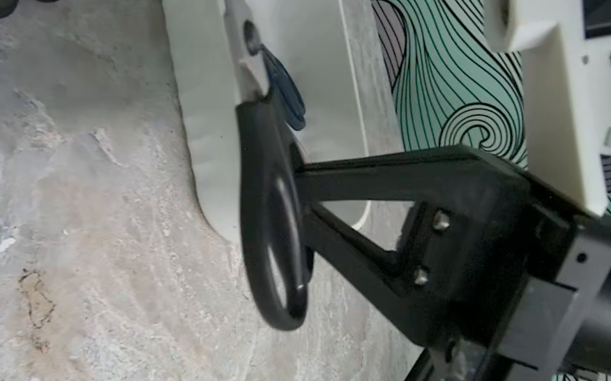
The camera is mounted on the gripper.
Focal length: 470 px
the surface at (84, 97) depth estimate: 27 centimetres
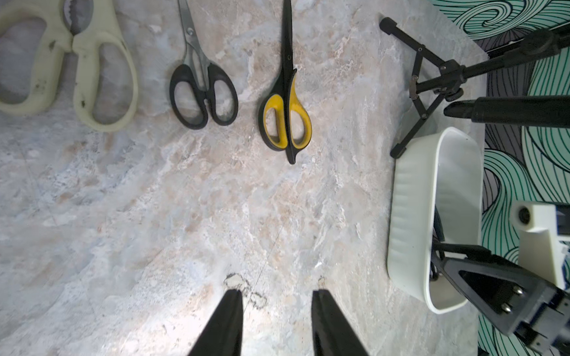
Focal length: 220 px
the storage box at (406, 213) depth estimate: 33 centimetres
